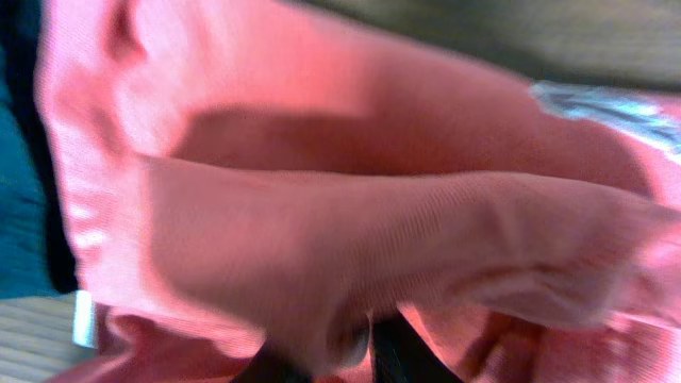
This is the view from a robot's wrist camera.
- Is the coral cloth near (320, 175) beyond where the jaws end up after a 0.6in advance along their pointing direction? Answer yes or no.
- yes
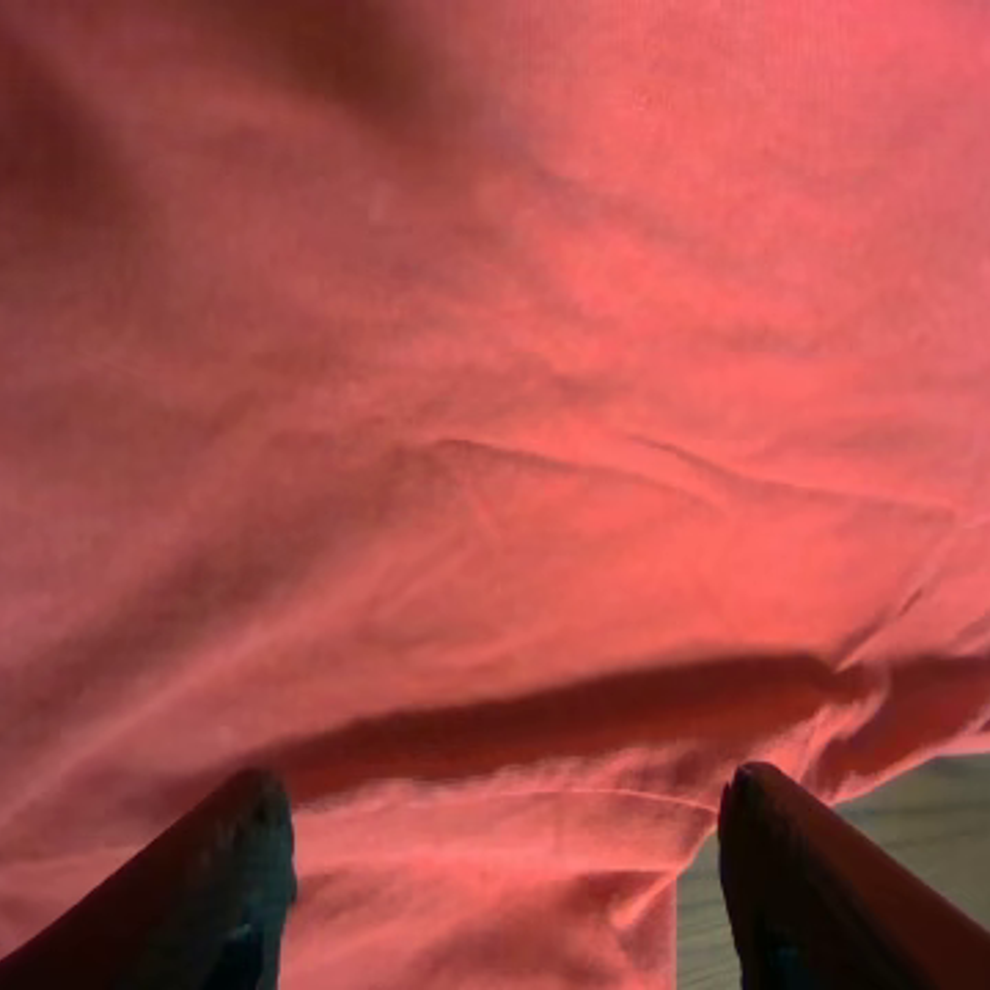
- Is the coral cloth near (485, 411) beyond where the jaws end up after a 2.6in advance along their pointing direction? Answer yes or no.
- yes
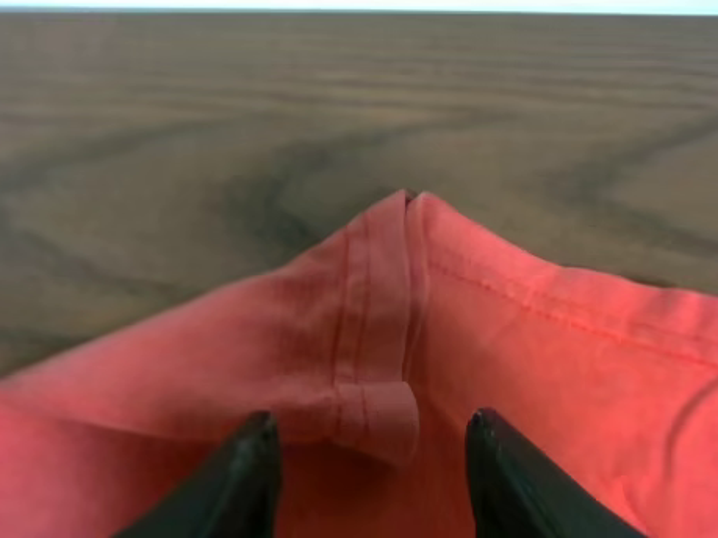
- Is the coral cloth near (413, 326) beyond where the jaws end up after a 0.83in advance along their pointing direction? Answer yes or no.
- yes
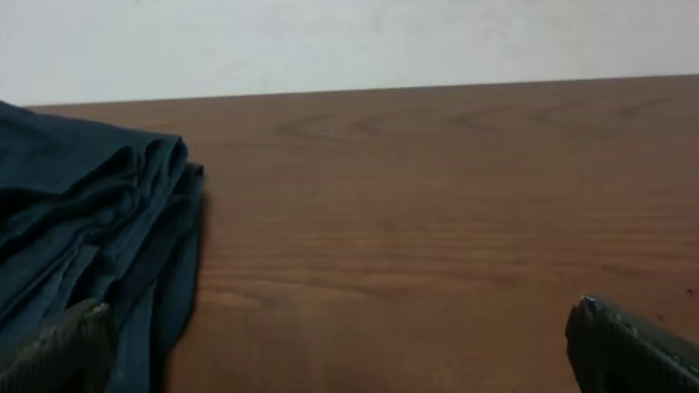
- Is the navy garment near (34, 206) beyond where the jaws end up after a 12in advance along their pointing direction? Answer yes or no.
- no
